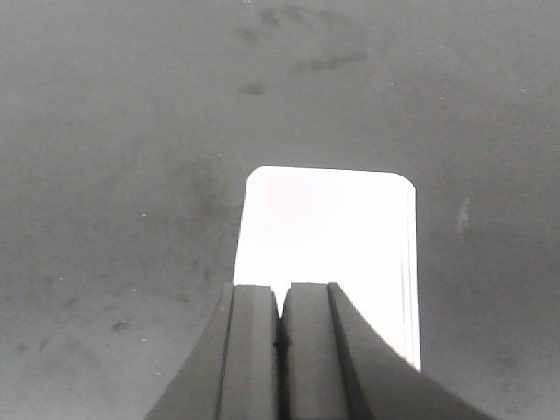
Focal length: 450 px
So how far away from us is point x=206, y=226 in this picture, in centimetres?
The camera is 40.9 cm from point x=206, y=226.
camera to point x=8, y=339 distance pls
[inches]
About 14.9 in.
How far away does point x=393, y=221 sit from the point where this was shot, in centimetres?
The camera is 39.4 cm from point x=393, y=221.
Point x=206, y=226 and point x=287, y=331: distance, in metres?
I get 0.321 m.
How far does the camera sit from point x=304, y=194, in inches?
Close to 16.1 in.
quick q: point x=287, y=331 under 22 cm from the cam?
Yes.
